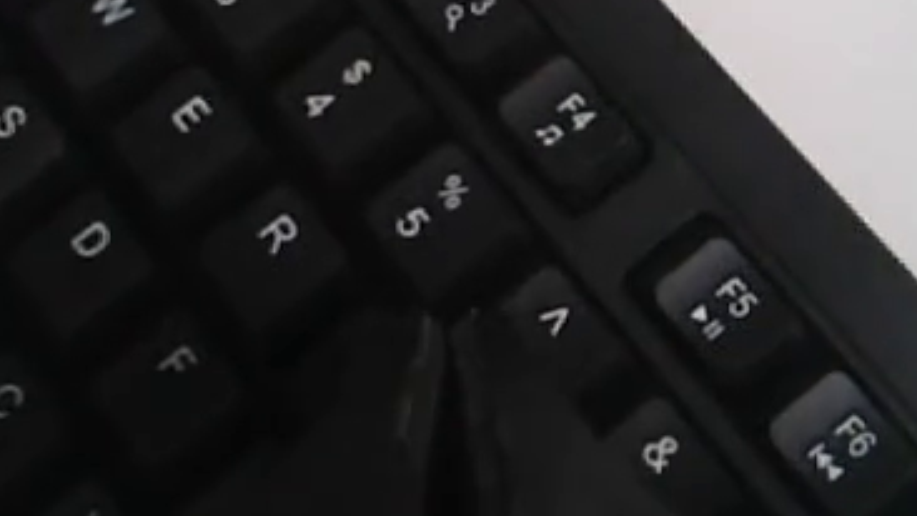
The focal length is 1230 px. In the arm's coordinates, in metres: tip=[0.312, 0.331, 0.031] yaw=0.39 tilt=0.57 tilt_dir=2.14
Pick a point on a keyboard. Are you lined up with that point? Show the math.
Keyboard: pixel (121, 33)
Going straight down, the gripper lands at: (459, 455)
Error right in the image ≈ -0.044 m
Error up in the image ≈ 0.051 m
Image right, in the arm's axes = (cos(yaw), sin(yaw)) = (cos(0.39), sin(0.39)) = (0.925, 0.380)
Image up, in the arm's axes = (-sin(yaw), cos(yaw)) = (-0.380, 0.925)
Move = error right × image right + error up × image up = -0.044 × (0.925, 0.380) + 0.051 × (-0.380, 0.925) = (-0.060, 0.030) m
New position = tip + move = (0.312, 0.331) + (-0.060, 0.030) = (0.252, 0.361) m
Distance to move = √((-0.060)² + 0.030²) = 0.067 m
Lined up (within 0.02 m)? 0.067 ≥ 0.02, so no
